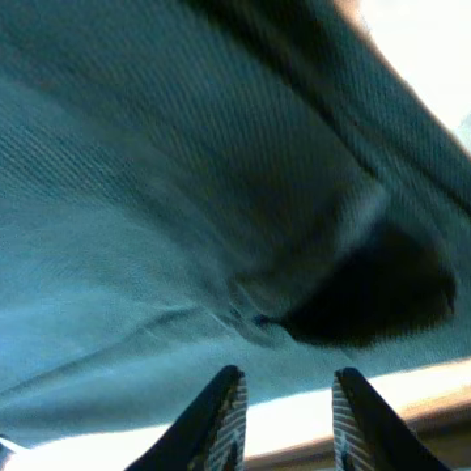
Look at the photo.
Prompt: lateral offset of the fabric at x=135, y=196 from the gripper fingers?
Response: 3.4 cm to the left.

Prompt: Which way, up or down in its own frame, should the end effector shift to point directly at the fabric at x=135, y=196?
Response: Up.

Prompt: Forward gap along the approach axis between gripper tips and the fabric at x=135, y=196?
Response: ~1.8 cm.

